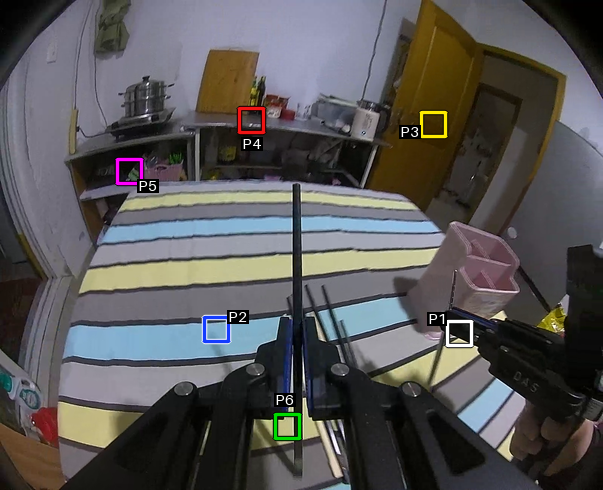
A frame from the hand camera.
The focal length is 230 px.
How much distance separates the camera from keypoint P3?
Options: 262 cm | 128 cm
128 cm
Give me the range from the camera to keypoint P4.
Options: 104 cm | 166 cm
104 cm
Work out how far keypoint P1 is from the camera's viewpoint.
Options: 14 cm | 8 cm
14 cm
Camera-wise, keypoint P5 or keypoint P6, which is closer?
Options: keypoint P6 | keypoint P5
keypoint P6
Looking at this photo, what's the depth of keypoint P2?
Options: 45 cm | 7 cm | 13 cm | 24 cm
24 cm
